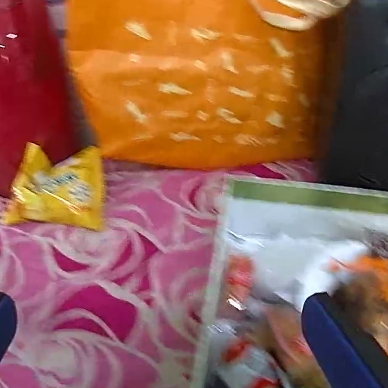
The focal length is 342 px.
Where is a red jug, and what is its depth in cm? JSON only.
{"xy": [12, 72], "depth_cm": 32.1}
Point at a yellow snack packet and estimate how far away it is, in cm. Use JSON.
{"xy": [57, 195], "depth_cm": 32.2}
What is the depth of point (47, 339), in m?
0.243
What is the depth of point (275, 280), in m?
0.226
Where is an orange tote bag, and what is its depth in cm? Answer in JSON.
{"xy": [217, 33], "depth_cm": 30.1}
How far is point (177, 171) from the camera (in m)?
0.390
